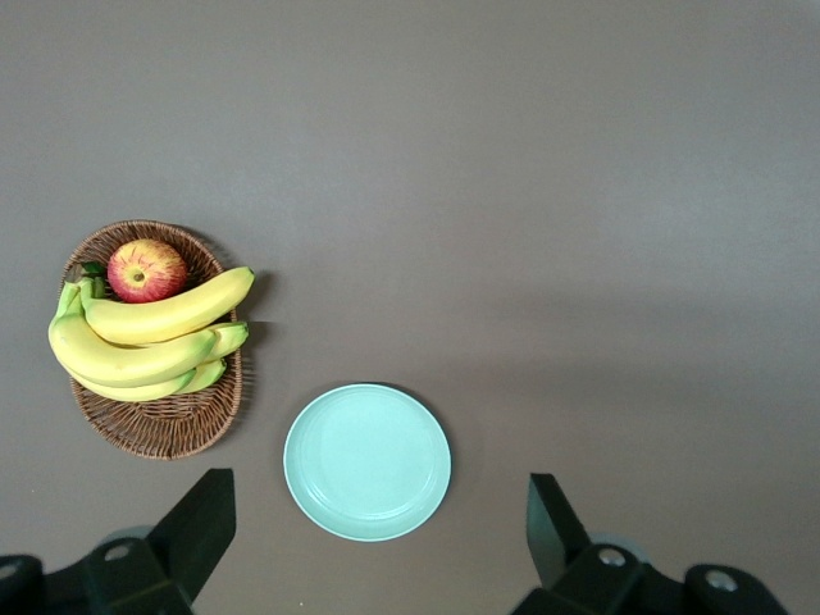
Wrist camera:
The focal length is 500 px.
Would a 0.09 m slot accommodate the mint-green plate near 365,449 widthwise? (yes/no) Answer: No
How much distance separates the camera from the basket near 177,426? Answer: Close to 0.599 m.
